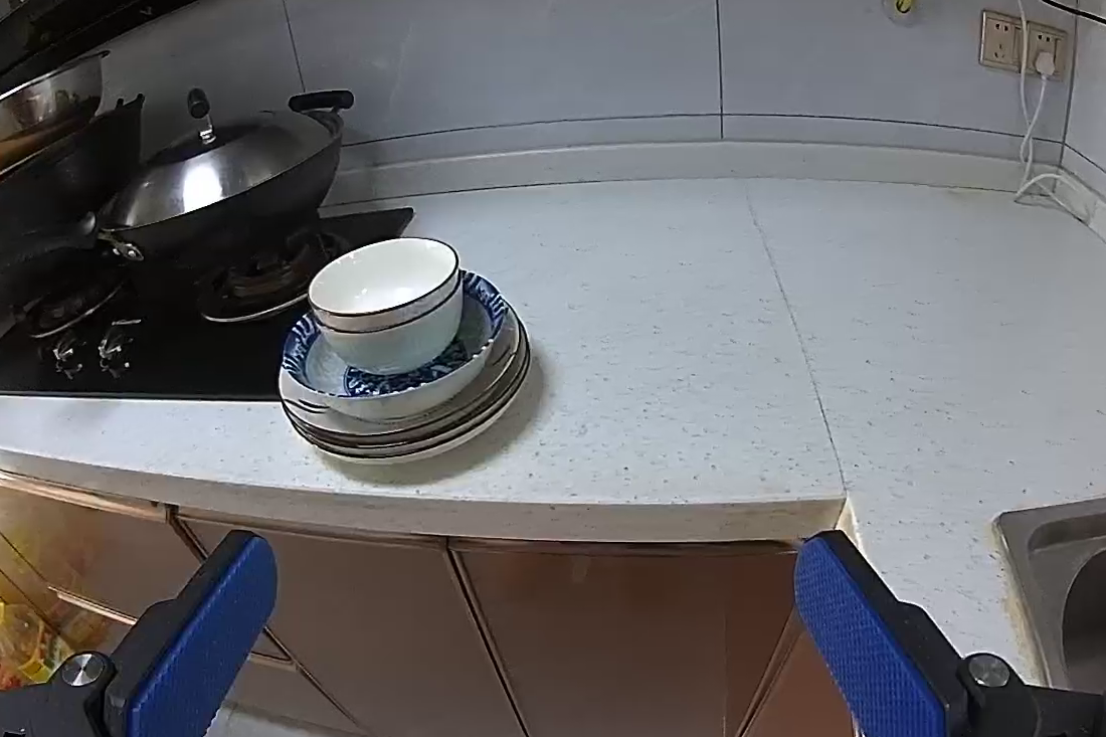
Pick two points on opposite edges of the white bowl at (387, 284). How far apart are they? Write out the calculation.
Real span ≈ 11.0 cm
Edge pixels: (312, 309), (457, 260)
Span in the image = √((457 - 312)² + (309 - 260)²) = 153 px
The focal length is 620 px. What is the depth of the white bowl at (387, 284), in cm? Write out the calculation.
Depth = focal length × real span / span in the image = 620 × 11.0 / 153 = 44.6 cm
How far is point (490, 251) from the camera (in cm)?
68.9
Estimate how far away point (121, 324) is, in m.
0.687
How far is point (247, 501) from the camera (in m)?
0.454
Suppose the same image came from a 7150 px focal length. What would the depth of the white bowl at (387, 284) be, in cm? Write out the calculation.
Depth = focal length × real span / span in the image = 7150 × 11.0 / 153 = 514.1 cm
